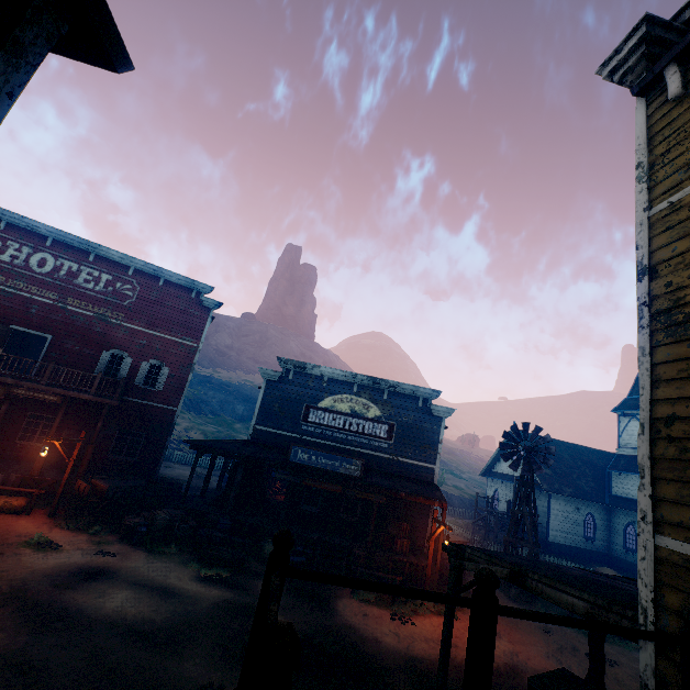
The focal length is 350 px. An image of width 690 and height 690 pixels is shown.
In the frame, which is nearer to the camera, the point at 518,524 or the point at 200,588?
the point at 200,588

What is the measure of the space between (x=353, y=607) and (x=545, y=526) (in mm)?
26140

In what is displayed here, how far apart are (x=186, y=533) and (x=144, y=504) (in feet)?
8.88

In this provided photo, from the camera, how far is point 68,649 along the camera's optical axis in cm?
738

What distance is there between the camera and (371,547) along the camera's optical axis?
1594cm

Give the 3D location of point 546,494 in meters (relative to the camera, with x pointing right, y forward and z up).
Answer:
(17.97, 31.32, -13.39)

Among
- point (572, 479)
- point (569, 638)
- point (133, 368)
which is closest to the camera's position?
point (569, 638)

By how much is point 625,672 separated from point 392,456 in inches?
425

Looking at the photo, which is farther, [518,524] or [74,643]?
[518,524]

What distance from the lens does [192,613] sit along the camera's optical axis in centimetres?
966

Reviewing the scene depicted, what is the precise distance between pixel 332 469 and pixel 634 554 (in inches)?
1155

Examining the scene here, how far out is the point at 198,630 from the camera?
8.97m

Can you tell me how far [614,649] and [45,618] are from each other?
18675 mm

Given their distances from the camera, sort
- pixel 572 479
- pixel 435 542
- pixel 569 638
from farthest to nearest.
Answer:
pixel 572 479 > pixel 435 542 > pixel 569 638

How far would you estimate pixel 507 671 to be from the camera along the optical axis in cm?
1017

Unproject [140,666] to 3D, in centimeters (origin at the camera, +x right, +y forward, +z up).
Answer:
(-426, 735, -667)

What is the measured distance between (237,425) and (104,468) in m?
32.5

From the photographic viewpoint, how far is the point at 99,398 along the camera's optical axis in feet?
54.8

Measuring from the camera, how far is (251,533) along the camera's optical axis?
1568 centimetres

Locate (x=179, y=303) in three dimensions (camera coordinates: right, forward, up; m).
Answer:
(-10.32, 21.96, 2.56)

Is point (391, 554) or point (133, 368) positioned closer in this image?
point (391, 554)

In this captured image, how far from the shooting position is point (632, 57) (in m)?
5.40

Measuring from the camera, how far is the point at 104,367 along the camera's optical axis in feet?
64.4
